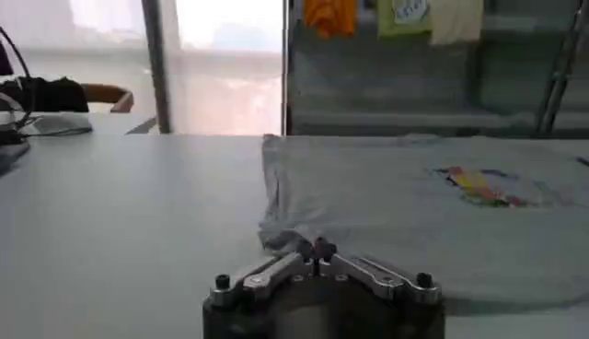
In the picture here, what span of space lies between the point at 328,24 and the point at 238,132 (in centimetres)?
92.7

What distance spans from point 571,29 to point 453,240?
116.9 cm

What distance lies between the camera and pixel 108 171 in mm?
459

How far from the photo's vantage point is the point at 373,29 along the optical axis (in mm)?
1078

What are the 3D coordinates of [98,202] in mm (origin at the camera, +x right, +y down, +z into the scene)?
(-240, 40, 374)

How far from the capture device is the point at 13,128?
1.935 feet

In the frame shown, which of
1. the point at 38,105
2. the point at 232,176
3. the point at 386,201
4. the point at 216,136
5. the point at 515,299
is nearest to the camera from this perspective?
the point at 515,299

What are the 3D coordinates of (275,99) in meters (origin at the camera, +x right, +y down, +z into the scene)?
(-0.097, -0.403, 1.719)

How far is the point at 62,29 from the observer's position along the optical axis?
62.76 inches

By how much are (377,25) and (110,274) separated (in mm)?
1092

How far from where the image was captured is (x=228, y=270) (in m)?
0.272

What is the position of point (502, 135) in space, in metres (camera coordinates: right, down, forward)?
(0.910, -0.149, 1.304)

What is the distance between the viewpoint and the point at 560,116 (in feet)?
4.241

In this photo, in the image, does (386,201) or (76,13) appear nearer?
(386,201)

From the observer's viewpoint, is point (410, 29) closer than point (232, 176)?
No

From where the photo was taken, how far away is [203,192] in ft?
1.329

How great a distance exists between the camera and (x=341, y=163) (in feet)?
1.695

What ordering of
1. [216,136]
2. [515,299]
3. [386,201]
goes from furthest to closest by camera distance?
[216,136] > [386,201] > [515,299]

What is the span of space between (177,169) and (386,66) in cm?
129.1

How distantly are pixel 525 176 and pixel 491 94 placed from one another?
1.221m

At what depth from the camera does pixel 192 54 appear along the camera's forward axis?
164.7 centimetres

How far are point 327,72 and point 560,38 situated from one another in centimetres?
87.1
